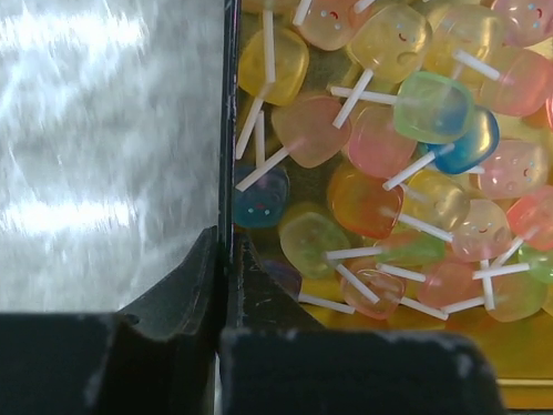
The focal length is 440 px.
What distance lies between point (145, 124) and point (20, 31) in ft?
0.15

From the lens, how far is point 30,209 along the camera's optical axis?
5.82 inches

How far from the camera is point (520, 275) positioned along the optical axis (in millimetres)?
172

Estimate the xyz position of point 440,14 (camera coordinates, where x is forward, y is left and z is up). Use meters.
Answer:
(0.136, -0.051, 0.060)

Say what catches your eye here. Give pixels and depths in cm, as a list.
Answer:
- candies (433,108): 14.5 cm

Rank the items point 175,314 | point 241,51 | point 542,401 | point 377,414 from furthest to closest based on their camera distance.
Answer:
point 542,401
point 241,51
point 175,314
point 377,414

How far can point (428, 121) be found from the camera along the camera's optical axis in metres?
0.15

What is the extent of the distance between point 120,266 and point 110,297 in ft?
0.05

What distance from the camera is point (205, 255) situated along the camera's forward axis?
0.384ft

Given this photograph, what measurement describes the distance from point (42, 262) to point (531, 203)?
18.0cm

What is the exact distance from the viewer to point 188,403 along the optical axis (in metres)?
0.06

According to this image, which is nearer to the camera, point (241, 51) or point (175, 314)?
point (175, 314)

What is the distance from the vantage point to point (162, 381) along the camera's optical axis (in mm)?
50

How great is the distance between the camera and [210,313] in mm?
84

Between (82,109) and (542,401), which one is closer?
(82,109)

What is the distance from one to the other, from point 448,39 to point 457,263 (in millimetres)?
81

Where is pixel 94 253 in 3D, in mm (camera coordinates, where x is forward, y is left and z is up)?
(158, 68, -17)

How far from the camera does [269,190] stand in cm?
15.0
